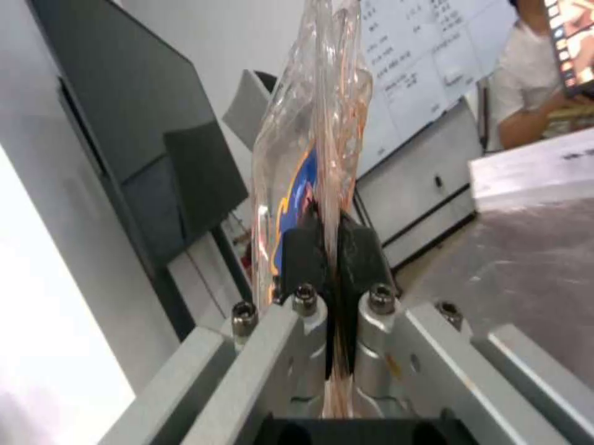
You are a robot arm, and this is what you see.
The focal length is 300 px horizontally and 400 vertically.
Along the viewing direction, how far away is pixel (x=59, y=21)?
0.610 m
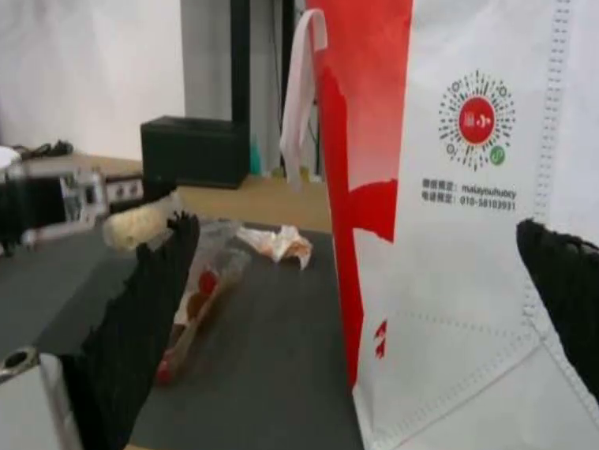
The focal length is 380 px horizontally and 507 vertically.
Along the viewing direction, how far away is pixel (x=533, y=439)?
0.275 m
